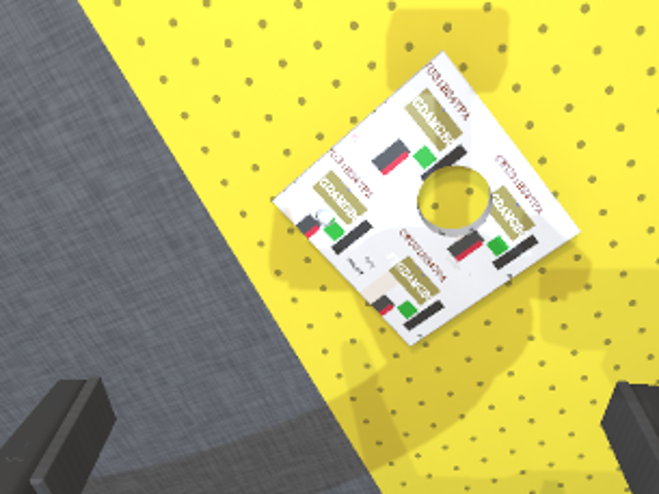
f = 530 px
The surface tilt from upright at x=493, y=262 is 90 degrees.
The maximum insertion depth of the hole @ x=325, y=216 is 0.4 cm.
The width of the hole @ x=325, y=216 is 0.9 cm.
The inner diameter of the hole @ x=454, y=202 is 3.3 cm.
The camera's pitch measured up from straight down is 24 degrees.
